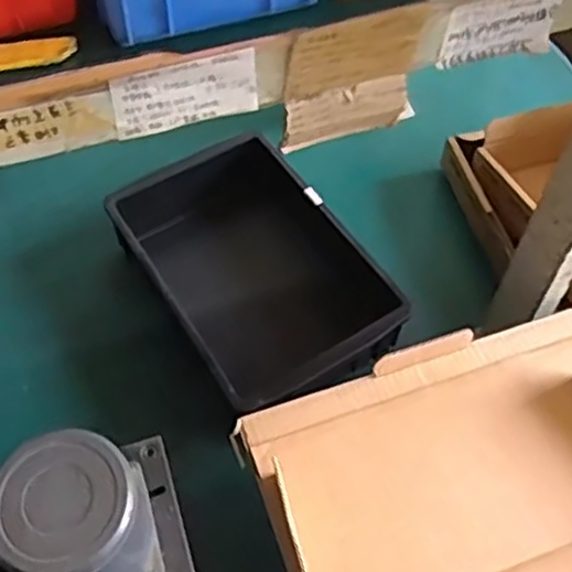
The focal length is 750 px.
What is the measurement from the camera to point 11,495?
1.292 feet

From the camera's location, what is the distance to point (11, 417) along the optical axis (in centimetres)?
75.4

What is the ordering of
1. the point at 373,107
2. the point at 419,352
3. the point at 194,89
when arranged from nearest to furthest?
the point at 194,89 → the point at 373,107 → the point at 419,352

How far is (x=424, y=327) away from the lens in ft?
2.77

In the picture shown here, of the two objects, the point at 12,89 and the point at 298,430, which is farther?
the point at 298,430

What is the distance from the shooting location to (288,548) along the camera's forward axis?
0.55 meters

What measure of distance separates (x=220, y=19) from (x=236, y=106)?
60mm

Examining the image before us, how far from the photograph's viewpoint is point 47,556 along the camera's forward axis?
37.7 centimetres

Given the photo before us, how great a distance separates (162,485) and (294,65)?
295mm

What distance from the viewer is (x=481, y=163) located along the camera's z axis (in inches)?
33.76

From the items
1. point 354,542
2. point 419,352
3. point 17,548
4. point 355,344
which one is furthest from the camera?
point 355,344

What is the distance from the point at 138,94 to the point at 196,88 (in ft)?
0.11

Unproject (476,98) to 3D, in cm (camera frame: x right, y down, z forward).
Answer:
(24.8, -24.4, 97.9)

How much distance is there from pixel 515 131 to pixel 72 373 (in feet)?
1.79

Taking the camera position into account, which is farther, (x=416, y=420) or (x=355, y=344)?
(x=355, y=344)

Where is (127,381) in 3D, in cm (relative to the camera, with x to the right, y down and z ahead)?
(-16.4, 9.8, 78.5)

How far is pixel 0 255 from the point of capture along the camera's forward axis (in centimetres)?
86.7

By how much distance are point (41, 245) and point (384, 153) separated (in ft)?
1.46

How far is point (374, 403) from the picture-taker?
64.1 cm

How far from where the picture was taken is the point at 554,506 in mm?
610

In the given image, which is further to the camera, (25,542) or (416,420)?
(416,420)

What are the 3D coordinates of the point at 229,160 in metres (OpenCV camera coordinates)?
(-0.062, -0.140, 0.828)

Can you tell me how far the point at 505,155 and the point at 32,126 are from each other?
577 millimetres
